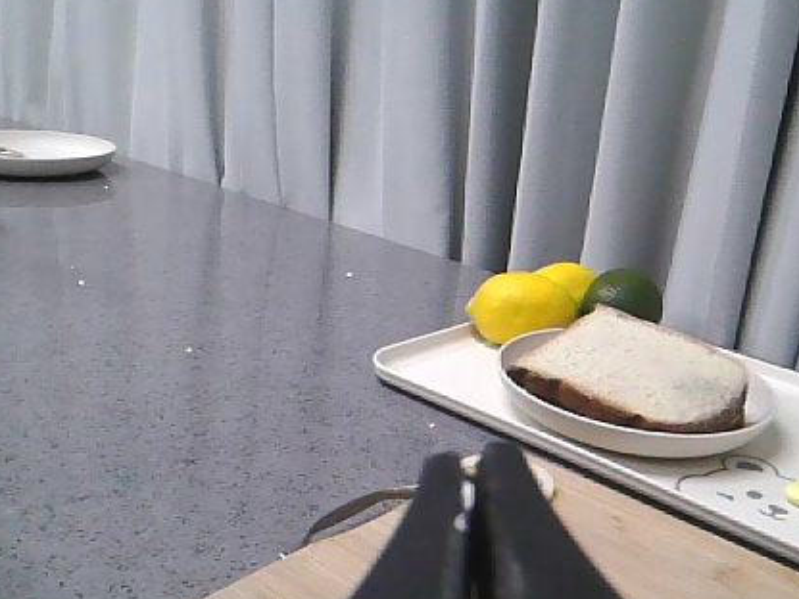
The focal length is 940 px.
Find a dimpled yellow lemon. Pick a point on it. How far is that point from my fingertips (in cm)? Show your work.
Where the fingertips would meet: pixel (488, 521), depth ≈ 11.7 cm
Dimpled yellow lemon: pixel (515, 304), depth ≈ 75.6 cm
Forward = object depth − fingertip depth = 75.6 − 11.7 = 63.9 cm
Right of the fingertips ≈ 3.8 cm
Down from the fingertips ≈ 0.2 cm
Distance = √(forward² + right² + down²) = √(63.9² + 3.8² + 0.2²) = 64.0 cm
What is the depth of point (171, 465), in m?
0.54
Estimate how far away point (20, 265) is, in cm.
87.8
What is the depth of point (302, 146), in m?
1.19
